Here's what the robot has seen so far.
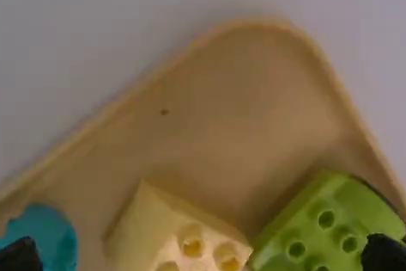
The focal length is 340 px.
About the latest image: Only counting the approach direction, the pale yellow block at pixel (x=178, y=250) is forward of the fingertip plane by 2.3 centimeters.
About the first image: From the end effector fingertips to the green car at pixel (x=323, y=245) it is 6.3 centimeters.
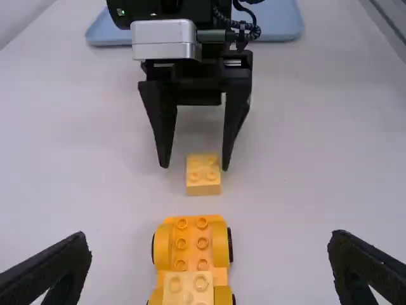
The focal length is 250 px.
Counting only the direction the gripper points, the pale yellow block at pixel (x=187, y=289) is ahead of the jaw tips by 3.3 centimeters.
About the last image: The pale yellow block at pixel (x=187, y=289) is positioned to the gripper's left.
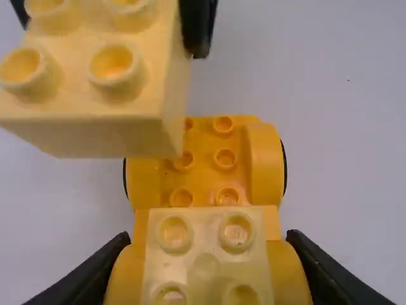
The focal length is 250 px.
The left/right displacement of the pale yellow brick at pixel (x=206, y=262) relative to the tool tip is 0.1 centimeters to the left.
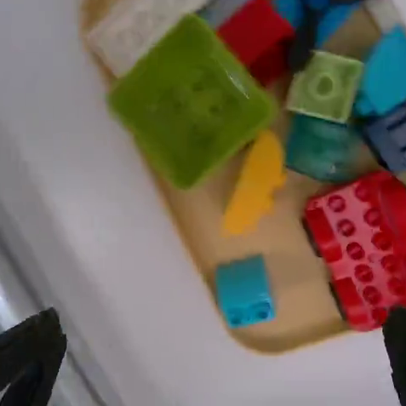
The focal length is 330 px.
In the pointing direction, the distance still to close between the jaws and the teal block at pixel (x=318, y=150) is 11.3 centimeters.
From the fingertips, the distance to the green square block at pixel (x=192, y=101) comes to 13.3 centimeters.
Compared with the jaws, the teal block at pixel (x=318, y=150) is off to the right.
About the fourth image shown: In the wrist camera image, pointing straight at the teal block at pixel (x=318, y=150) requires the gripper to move up.
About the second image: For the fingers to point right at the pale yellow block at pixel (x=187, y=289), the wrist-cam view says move down.
